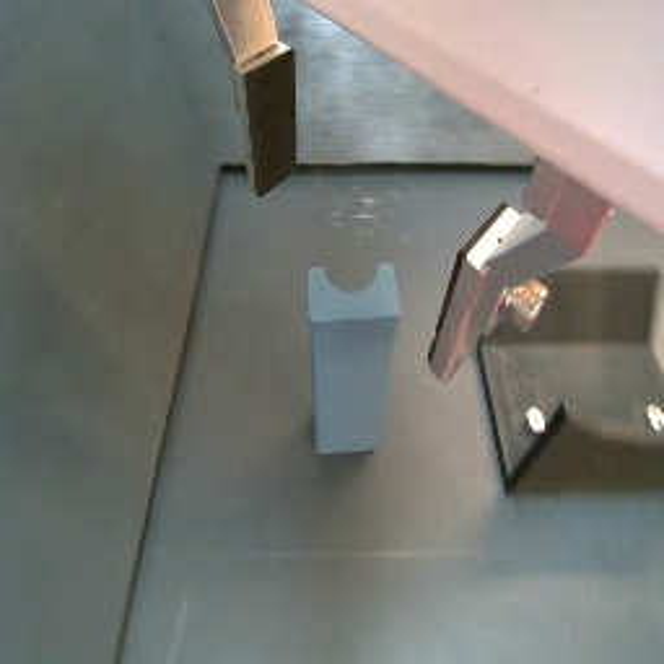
The photo places point (491,628) at a depth of 8 in.
The photo places point (37,462) at a depth of 8 in.
The photo places point (356,543) at a depth of 9 in.
The photo places point (312,265) at a depth of 13 in.
The photo places point (110,151) at a depth of 11 in.
The photo places point (250,190) at a depth of 14 in.
